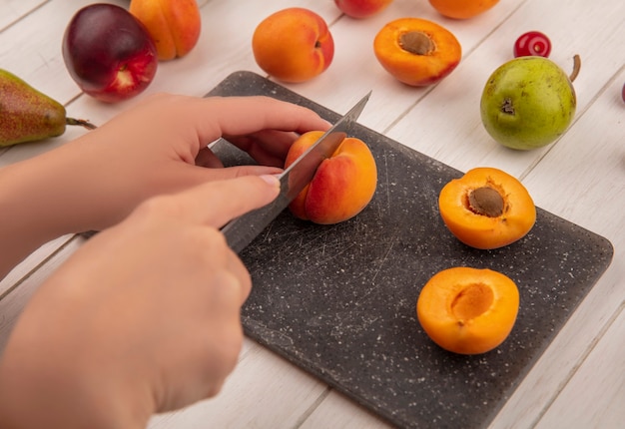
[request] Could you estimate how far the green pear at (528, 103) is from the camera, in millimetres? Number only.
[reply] 684
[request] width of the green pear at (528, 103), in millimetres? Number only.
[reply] 61
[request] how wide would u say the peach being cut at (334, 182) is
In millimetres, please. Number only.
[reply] 49
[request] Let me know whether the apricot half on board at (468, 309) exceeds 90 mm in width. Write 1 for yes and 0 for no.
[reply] 0
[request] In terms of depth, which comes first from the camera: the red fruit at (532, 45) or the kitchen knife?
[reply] kitchen knife
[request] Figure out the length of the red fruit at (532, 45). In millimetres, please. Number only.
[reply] 22
